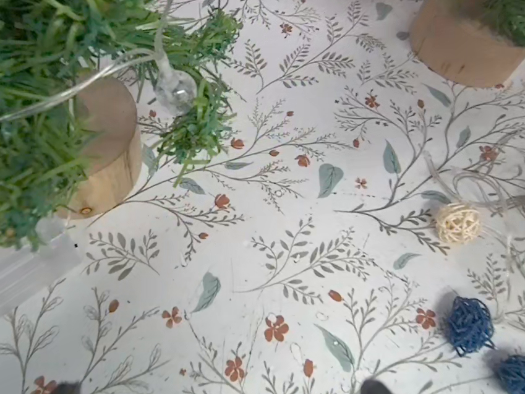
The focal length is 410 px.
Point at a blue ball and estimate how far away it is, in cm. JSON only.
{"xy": [469, 321], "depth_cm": 27.2}
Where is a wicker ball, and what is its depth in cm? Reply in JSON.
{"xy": [457, 219], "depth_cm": 31.0}
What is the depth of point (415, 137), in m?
0.36
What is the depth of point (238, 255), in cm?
29.4
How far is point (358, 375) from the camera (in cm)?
25.9
